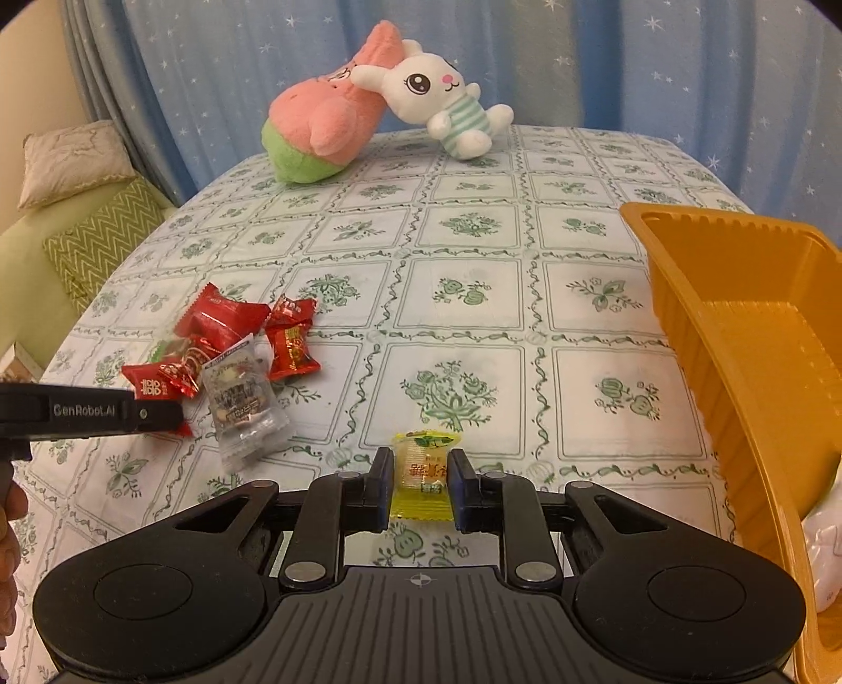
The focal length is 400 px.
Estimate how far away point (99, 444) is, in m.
0.221
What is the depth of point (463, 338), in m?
0.240
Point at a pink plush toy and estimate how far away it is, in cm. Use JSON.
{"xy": [322, 119], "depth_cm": 36.2}
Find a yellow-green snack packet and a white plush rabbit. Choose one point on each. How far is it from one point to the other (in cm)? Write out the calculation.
Yellow-green snack packet: at (419, 497), depth ≈ 13.2 cm
White plush rabbit: at (425, 91), depth ≈ 37.4 cm
Difference across the image ≈ 35.9 cm
Depth difference = 37.4 - 13.2 = 24.2 cm
Straight-line distance = √(difference across the image² + depth difference²) = √(35.9² + 24.2²) = 43.3 cm
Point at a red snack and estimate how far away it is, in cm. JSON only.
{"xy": [214, 317], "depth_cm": 25.5}
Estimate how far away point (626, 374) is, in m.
0.204
